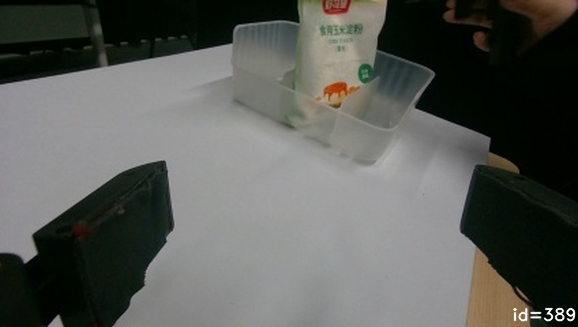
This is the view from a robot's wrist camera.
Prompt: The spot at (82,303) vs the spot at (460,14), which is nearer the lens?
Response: the spot at (82,303)

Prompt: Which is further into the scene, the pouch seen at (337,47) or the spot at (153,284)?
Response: the pouch seen at (337,47)

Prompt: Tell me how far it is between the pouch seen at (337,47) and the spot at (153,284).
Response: about 300 millimetres

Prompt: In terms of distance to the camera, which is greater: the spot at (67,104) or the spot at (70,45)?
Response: the spot at (70,45)

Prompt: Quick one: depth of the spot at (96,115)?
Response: about 321 millimetres

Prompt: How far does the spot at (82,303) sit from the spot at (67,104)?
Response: about 357 millimetres

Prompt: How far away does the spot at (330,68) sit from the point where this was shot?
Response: about 349 millimetres

